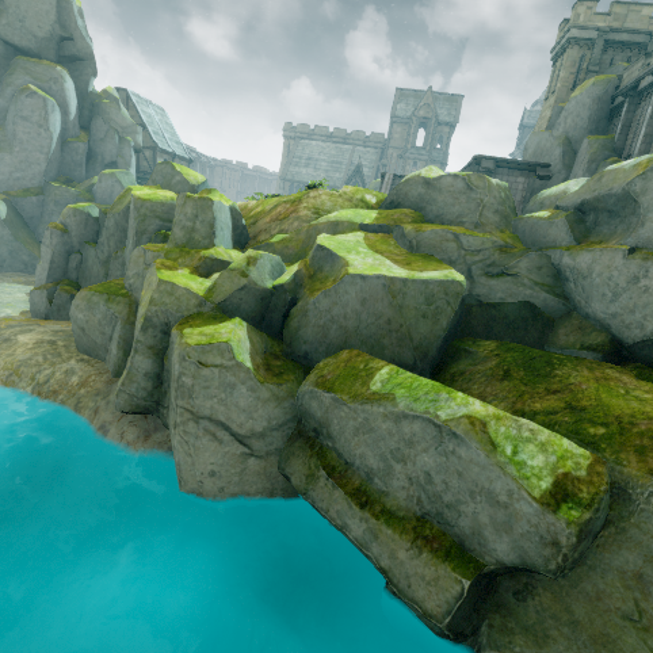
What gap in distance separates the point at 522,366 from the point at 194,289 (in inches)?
362

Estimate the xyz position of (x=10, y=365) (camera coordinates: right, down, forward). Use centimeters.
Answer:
(-1167, 144, 1570)

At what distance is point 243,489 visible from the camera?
11.2 m

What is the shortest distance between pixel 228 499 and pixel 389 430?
5142 mm

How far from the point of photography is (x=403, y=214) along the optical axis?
16675 millimetres

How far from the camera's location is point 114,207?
20.9 metres

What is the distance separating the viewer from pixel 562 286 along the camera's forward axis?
13.4 meters

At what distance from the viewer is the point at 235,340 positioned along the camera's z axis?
11012 mm

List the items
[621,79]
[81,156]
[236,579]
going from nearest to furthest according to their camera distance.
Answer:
[236,579] < [621,79] < [81,156]

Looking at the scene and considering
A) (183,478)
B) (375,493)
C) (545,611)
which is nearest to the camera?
(545,611)

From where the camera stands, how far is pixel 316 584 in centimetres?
1056

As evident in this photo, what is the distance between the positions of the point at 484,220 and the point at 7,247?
34.9m

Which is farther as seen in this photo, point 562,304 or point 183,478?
point 562,304

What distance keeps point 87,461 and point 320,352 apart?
25.2ft

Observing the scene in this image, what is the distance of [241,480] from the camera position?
11.1 m

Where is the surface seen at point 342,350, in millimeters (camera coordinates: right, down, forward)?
(420, 678, 12032)

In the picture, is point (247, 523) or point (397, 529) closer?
point (397, 529)

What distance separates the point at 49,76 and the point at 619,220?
4355 cm

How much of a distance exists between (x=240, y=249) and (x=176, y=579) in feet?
38.8

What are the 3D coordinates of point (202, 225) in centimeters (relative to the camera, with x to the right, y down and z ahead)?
(-432, -347, 1512)

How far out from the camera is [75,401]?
14.6m

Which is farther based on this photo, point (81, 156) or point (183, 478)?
point (81, 156)

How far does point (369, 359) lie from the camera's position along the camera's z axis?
34.7ft
